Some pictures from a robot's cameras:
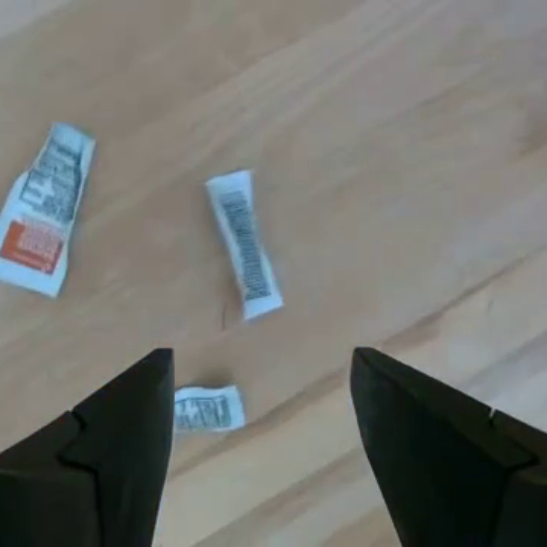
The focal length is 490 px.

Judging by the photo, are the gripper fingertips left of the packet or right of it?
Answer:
Right.
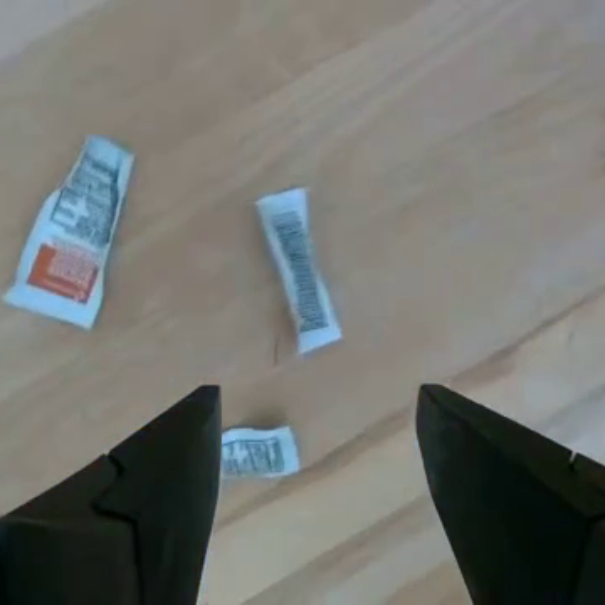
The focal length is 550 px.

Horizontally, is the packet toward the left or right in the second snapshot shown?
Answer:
Left.
